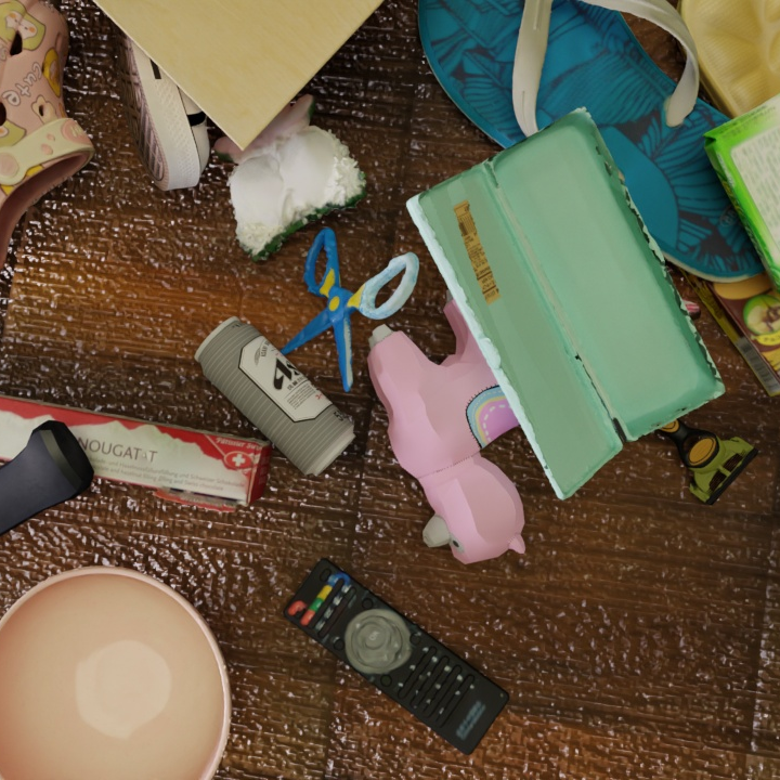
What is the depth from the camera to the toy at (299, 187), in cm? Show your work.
Opposite edges: (236, 235), (356, 161)
Real size parallel to the image plane ~ 9.1 cm
Size in pixels = sqrt((356 - 236)**2 + (235 - 161)**2) = 141 px
Focal length ~ 990 px
Depth = focal length * real size / size in pixels = 990 * 9.1 / 141 = 63.9 cm
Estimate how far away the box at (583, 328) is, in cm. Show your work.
Opposite edges: (499, 152), (648, 434)
Real size parallel to the image plane ~ 18.0 cm
Size in pixels = sqrt((648 - 499)**2 + (434 - 152)**2) = 319 px
Depth = focal length * real size / size in pixels = 990 * 18.0 / 319 = 55.9 cm
